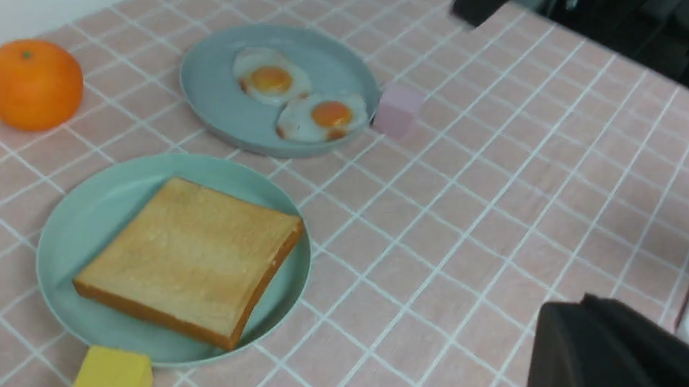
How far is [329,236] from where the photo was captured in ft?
1.93

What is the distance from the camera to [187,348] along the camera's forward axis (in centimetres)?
46.3

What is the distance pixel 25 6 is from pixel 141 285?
1.162 ft

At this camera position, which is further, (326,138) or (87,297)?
(326,138)

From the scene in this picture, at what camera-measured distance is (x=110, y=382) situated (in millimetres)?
396

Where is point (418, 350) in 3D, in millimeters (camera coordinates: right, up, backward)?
(58, -124, -516)

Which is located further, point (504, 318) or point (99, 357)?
point (504, 318)

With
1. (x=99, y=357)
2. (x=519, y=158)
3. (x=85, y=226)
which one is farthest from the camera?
(x=519, y=158)

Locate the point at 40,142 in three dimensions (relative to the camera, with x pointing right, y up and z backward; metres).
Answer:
(-0.277, 0.047, -0.588)

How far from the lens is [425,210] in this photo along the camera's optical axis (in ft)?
2.09

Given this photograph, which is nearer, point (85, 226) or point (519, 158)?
point (85, 226)

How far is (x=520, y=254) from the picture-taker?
0.61m

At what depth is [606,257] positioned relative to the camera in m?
0.62

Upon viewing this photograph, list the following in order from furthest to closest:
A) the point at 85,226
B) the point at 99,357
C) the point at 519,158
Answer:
the point at 519,158, the point at 85,226, the point at 99,357

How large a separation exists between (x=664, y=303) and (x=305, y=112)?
0.38 meters

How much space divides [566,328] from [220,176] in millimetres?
504

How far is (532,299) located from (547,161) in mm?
201

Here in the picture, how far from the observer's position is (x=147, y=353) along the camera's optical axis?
0.45 meters

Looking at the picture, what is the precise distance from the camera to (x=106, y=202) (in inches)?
21.21

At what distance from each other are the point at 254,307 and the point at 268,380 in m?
0.06

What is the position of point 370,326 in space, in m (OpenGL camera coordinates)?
(0.021, -0.107, -0.524)

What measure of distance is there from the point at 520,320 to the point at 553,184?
0.626 ft

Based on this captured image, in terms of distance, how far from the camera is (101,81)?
0.67 metres
